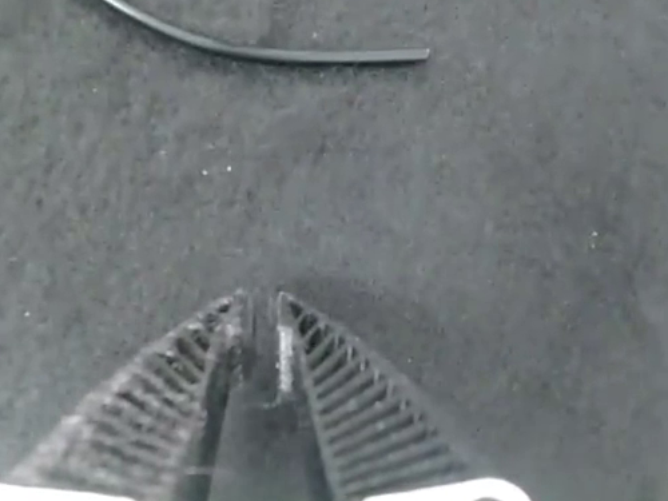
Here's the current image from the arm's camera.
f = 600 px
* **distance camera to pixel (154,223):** 13.6 centimetres.
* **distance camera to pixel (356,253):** 14.6 centimetres.
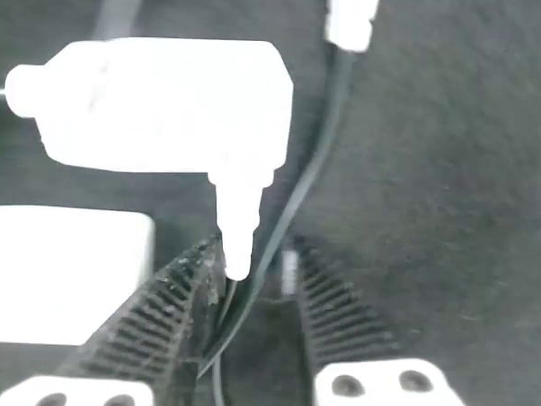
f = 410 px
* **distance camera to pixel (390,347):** 8.5 centimetres.
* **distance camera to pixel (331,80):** 11.0 centimetres.
